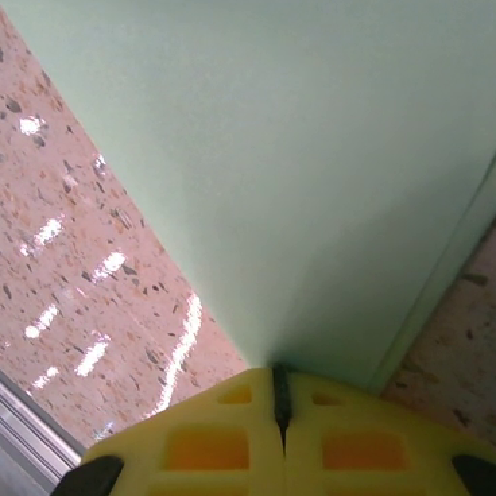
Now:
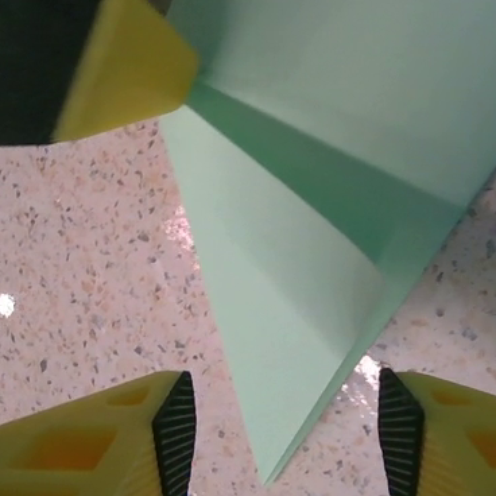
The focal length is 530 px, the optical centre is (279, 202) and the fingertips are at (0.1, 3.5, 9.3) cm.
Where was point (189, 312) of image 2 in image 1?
[119, 221]
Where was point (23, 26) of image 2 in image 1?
out of view
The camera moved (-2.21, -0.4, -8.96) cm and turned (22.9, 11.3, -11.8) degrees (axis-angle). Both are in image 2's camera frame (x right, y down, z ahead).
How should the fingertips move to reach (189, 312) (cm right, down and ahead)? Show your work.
In image 1: (119, 221)
Lens distortion: small
With the camera's turn undone = (119, 221) rotated by (-22.9, -11.3, 11.8) degrees = (-51, 406)
Parallax in x = -51 - 189 = -240 px
Pixels from centre = -51 - 279 = -330 px
Depth = (focal length × move right - pixels from centre × move ahead) / parallax = (530 × (-2.21) - (-330) × (-8.96)) / (-240) = (-1171.3 - 2956.8) / (-240) = -4128.1 / (-240) = 17.2 cm
Right of the camera = (x - centre x) × depth / focal length = (189 - 279) × 17.2 / 530 = -2.9 cm
Down from the camera = (y - centre y) × depth / focal length = (312 - 202) × 17.2 / 530 = 3.6 cm
From the fingertips = (right, down, depth) - fingertips = (-2.9, 3.6, 17.2) - (0.1, 3.5, 9.3) = (-3.0, 0.1, 7.9) cm
Between the fingers? no
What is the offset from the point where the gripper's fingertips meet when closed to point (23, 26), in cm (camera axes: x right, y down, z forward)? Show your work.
In image 1: out of view, so can't triangulate
Estimated depth ≈ 9.4 cm
Right of the camera = (x - centre x) × depth / focal length = (23 - 279) × 9.4 / 530 = -4.5 cm
Down from the camera = (y - centre y) × depth / focal length = (26 - 202) × 9.4 / 530 = -3.1 cm
From the fingertips = (right, down, depth) - fingertips = (-4.5, -3.1, 9.4) - (0.1, 3.5, 9.3) = (-4.6, -6.6, 0.1) cm
Between the fingers? no
